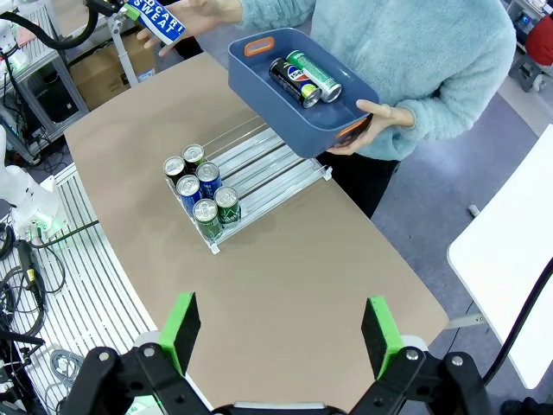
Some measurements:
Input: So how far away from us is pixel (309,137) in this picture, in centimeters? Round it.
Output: 51 centimeters
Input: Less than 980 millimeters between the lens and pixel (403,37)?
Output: Yes
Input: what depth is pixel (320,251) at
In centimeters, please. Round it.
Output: 76 centimeters
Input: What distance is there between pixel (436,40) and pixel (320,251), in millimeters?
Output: 555 millimeters
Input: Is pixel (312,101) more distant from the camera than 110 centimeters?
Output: No
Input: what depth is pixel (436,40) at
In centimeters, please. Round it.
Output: 49 centimeters
